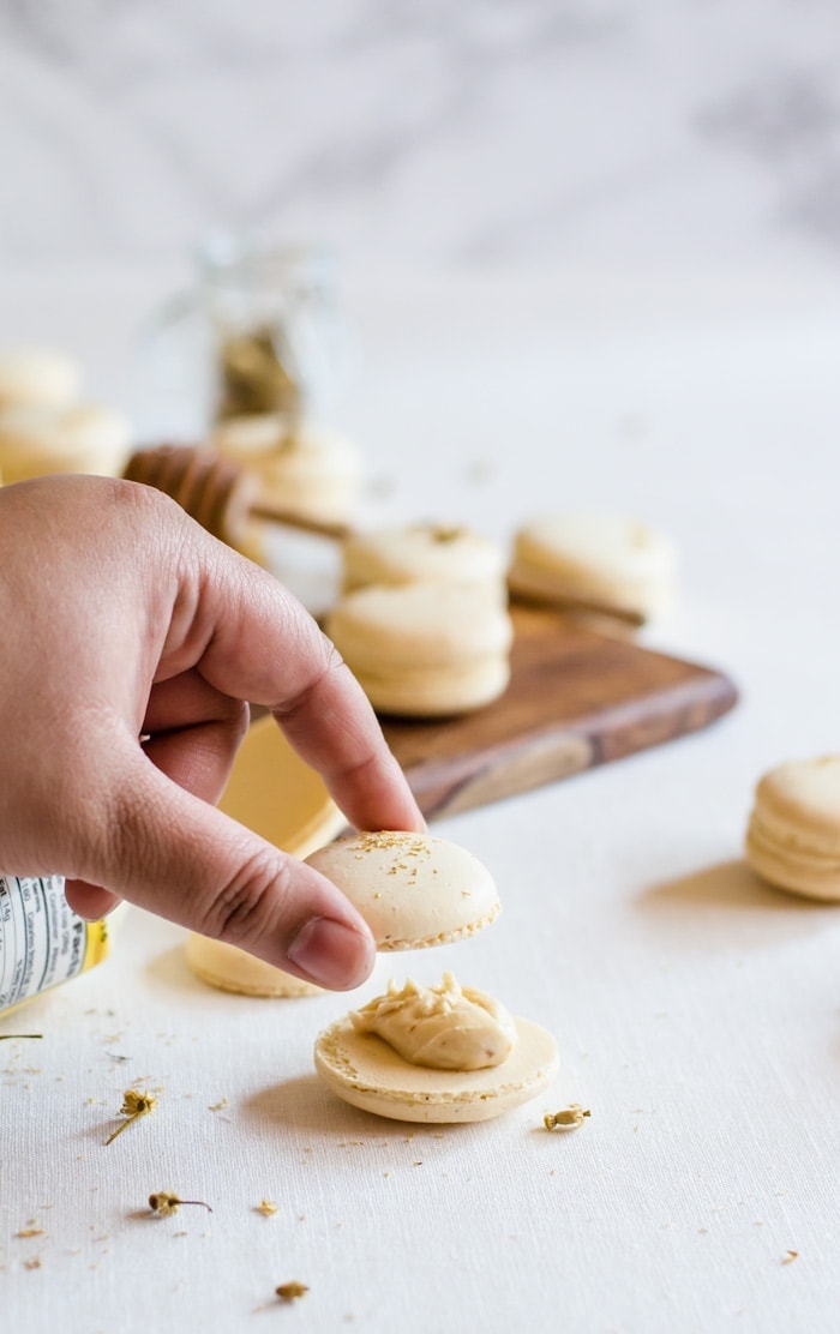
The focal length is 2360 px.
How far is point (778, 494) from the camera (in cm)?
82.9
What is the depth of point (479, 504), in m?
0.825
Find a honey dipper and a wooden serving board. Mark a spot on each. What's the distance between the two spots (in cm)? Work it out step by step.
Honey dipper: at (214, 490), depth ≈ 61.8 cm
Wooden serving board: at (556, 714), depth ≈ 57.9 cm
Difference across the image ≈ 10.5 cm
Depth difference = 61.8 - 57.9 = 3.9 cm
Straight-line distance = √(difference across the image² + depth difference²) = √(10.5² + 3.9²) = 11.2 cm
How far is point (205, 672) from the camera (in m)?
0.427
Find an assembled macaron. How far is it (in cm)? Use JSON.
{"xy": [424, 646], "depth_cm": 56.5}
